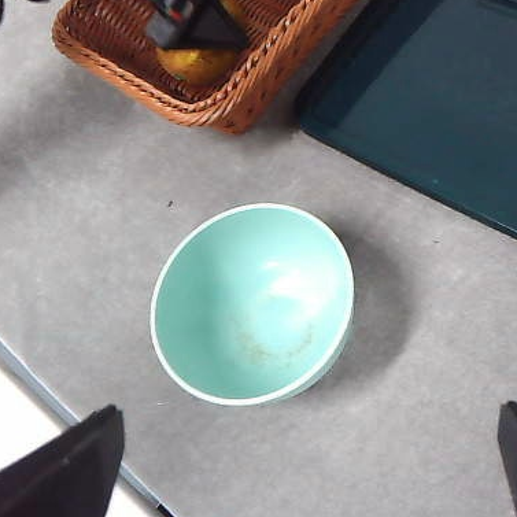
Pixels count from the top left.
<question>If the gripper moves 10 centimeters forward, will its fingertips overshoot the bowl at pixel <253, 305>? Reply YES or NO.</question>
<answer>NO.</answer>
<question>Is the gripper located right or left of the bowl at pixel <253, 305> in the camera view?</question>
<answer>Right.</answer>
